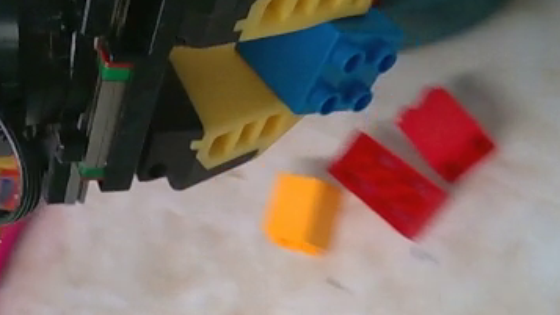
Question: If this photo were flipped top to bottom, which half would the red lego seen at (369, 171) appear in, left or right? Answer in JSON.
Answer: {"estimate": "right"}

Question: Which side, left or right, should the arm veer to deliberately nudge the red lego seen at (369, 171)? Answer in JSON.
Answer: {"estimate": "right"}

